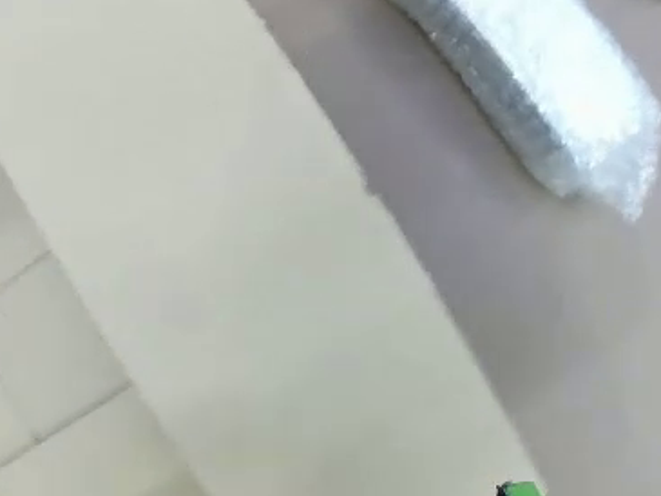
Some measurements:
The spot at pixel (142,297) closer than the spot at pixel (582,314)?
Yes

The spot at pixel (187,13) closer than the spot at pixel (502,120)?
Yes

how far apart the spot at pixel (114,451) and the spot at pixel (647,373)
That's roughly 318 millimetres.

